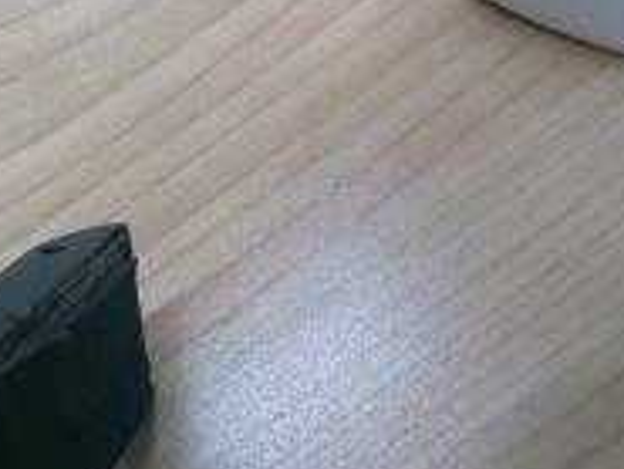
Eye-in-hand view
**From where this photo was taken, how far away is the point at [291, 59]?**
12.8cm

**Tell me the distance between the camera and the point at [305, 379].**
10.2cm

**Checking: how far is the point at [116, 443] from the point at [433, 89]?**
7.5cm

